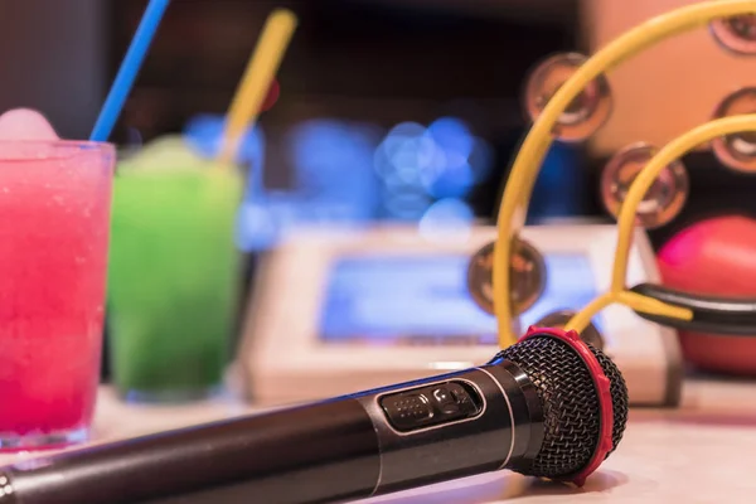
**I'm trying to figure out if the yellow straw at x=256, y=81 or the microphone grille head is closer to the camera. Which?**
microphone grille head

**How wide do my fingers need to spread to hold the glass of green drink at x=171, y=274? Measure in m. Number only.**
0.064

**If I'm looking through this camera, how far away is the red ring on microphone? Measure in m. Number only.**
0.580

